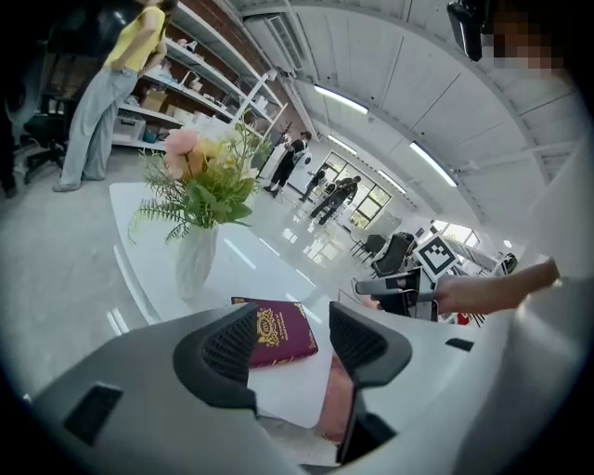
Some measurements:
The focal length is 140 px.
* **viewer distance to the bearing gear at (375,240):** no bearing gear in view
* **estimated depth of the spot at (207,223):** 20 centimetres
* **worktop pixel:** (242,269)
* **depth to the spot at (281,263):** 63 centimetres
